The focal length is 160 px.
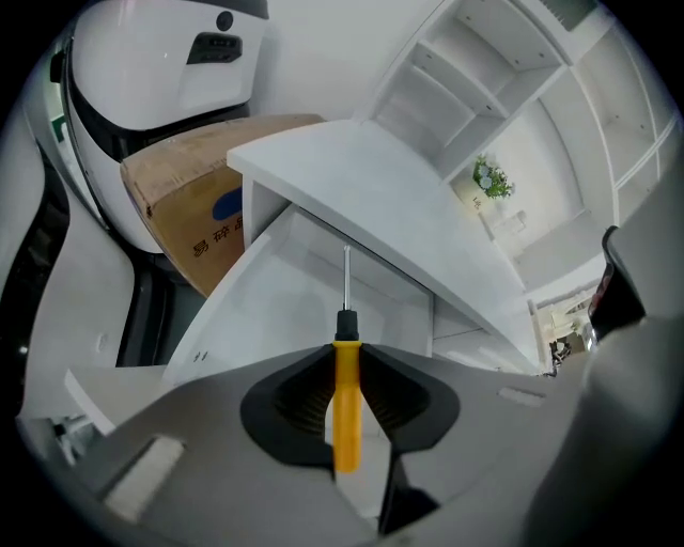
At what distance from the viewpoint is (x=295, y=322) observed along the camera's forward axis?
0.844ft

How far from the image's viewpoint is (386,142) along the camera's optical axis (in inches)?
11.88

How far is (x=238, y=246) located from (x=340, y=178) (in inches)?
14.56

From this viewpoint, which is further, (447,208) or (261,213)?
(447,208)

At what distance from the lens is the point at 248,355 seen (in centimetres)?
20.4

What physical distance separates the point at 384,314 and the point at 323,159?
30.6cm

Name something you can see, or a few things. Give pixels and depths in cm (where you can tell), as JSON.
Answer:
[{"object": "open drawer", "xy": [268, 294], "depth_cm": 25.5}, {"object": "screwdriver", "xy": [346, 423]}]

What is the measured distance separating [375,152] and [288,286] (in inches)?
10.93

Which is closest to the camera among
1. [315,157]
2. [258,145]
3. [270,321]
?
[258,145]

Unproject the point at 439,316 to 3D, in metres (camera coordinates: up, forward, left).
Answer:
(-0.095, 0.298, -0.196)

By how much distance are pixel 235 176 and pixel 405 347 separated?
1.456 ft

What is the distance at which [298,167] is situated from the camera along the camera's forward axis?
12.7 cm

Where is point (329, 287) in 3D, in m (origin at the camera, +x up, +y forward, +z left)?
(-0.033, 0.310, 0.029)

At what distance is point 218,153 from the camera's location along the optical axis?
18.5cm

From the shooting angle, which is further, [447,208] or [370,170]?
[447,208]

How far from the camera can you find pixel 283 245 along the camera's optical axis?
299 millimetres

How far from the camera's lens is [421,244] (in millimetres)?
161

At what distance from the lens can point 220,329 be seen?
197 mm
